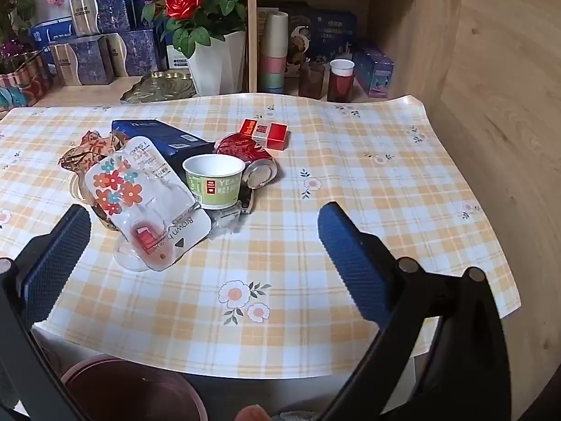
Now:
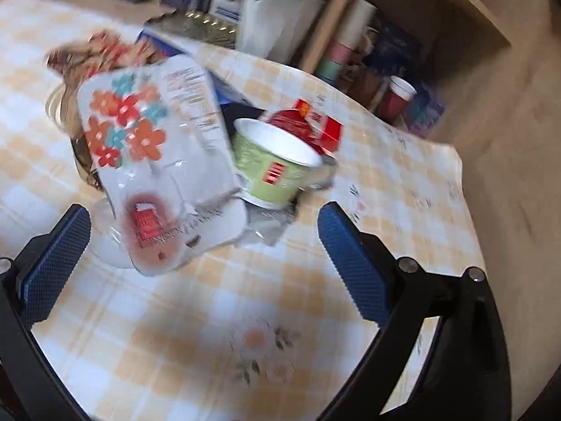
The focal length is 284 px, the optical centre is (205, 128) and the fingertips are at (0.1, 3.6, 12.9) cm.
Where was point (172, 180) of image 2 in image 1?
[153, 210]
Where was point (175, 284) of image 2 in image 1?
[177, 271]
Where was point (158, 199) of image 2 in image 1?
[148, 223]
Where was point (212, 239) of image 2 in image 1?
[193, 238]
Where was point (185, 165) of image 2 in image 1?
[158, 199]
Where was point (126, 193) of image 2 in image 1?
[129, 225]
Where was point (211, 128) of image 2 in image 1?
[166, 173]
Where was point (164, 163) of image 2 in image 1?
[145, 202]
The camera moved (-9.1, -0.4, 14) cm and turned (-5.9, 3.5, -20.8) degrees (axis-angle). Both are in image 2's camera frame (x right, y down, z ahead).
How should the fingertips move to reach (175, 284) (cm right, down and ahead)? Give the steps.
In image 1: (177, 271)
Lens distortion: significant, but it mostly cancels in the depth
Corrected for the turn = (177, 271) rotated by (5.9, -3.5, 20.8) degrees = (119, 217)
Shift in y = 217 − 284 = -67 px
Pixels from centre = 217 − 128 = 89 px
Depth = (focal length × move down − pixels from centre × move ahead) / shift = (284 × (-0.4) − 89 × 14) / (-67) = (-113.6 − 1246) / (-67) = -1359.6 / (-67) = 20.3 cm
Right of the camera ≈ -2.4 cm
Down from the camera ≈ 12.5 cm
From the fingertips = (right, down, depth) − fingertips = (-2.4, 12.5, 20.3) − (0.1, 3.6, 12.9) = (-2.5, 8.9, 7.4) cm
If I closed now, would that point be between the fingertips? no
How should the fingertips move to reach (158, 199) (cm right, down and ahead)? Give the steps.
In image 1: (148, 223)
Lens distortion: too large to triangulate
Depth by eye ≈ 20.9 cm
Right of the camera ≈ -3.6 cm
Down from the camera ≈ 5.4 cm
From the fingertips = (right, down, depth) − fingertips = (-3.6, 5.4, 20.9) − (0.1, 3.6, 12.9) = (-3.7, 1.8, 8.0) cm
If I closed now, would that point be between the fingertips? no
